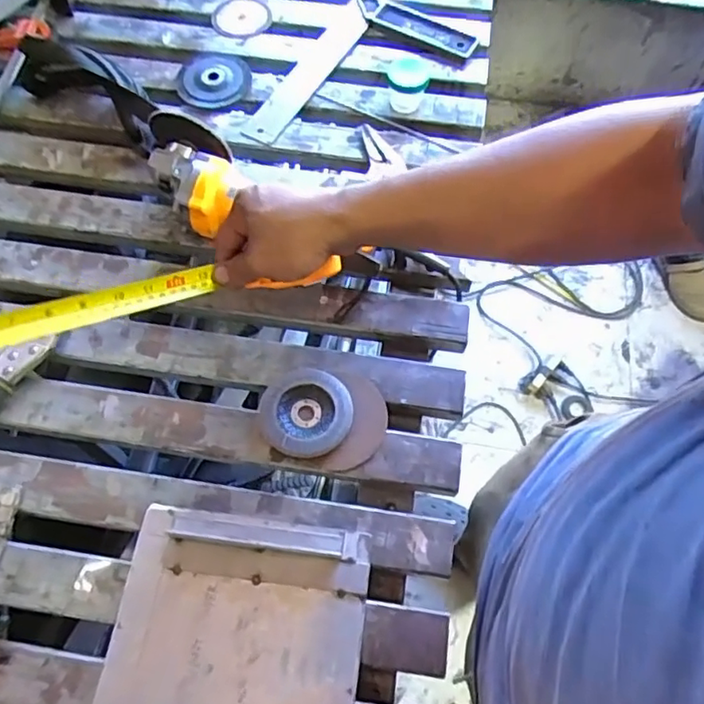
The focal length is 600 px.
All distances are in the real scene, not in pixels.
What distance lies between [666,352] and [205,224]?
1.365 m

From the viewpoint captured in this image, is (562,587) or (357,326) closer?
(562,587)

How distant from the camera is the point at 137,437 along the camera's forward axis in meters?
0.565

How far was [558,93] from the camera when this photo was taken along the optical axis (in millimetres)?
1840

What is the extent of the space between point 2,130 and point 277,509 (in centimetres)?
58.6

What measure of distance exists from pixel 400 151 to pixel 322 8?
0.279 m

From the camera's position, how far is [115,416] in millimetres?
568

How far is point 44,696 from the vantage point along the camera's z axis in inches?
18.42

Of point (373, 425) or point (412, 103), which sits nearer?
point (373, 425)

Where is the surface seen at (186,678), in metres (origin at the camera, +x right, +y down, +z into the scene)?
(-0.131, 0.260, 0.477)

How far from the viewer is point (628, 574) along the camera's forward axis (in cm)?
26.8

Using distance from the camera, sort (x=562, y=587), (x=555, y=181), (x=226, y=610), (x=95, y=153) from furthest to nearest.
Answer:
(x=95, y=153) → (x=226, y=610) → (x=555, y=181) → (x=562, y=587)

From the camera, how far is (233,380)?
59.2 centimetres

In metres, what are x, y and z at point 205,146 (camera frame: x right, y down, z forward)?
(-0.154, -0.217, 0.632)

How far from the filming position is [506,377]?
154.5 cm

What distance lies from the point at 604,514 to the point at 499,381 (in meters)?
1.265

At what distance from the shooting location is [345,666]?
0.485 m

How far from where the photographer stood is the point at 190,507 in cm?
53.7

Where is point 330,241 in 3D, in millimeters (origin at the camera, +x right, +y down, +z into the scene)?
(-16, -85, 462)

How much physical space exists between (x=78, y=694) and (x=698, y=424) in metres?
0.488

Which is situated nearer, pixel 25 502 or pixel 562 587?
pixel 562 587

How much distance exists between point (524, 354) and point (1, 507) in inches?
50.88

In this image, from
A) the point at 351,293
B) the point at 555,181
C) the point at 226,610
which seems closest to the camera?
the point at 555,181
